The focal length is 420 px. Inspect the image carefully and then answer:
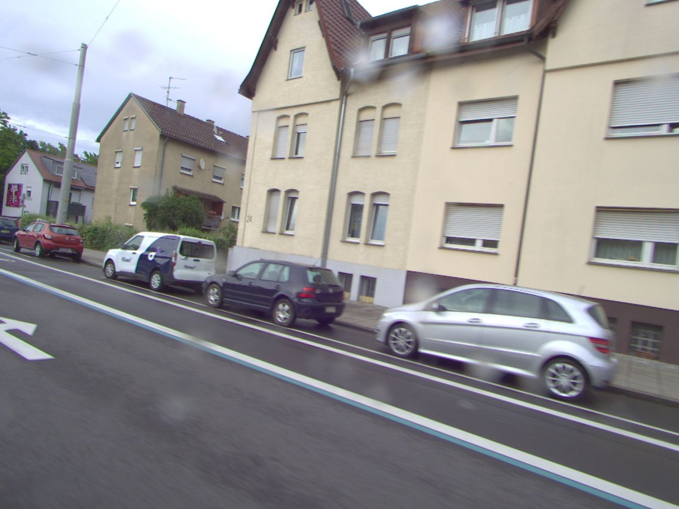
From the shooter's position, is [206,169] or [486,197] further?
[206,169]

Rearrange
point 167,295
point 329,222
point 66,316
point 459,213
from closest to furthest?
point 66,316, point 167,295, point 459,213, point 329,222

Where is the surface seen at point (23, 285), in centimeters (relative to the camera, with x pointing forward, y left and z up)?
(1038, 774, -73)

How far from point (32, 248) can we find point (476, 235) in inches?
754

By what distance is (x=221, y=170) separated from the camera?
33597mm

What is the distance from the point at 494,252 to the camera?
1285 centimetres

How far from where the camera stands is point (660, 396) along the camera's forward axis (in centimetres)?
700

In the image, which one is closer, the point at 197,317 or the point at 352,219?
the point at 197,317

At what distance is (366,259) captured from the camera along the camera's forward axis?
51.1 ft

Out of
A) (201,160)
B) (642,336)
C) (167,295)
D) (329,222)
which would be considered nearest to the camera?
(642,336)

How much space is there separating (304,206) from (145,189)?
704 inches

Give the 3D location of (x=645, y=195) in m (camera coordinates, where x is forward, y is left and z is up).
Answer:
(10.30, -7.60, 1.42)

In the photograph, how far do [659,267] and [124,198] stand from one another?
1284 inches

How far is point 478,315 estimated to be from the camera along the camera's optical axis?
23.4 feet

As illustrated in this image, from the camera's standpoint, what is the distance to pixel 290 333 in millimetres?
8821

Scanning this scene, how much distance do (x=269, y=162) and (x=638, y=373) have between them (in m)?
15.3

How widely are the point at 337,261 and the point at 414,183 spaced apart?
418cm

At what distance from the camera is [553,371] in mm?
6339

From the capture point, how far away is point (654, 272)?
33.0 ft

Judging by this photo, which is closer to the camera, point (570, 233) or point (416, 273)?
point (570, 233)

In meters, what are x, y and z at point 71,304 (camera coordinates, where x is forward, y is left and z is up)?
(8.75, 5.55, -0.99)

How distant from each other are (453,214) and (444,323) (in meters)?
7.04

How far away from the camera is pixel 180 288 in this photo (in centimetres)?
1477
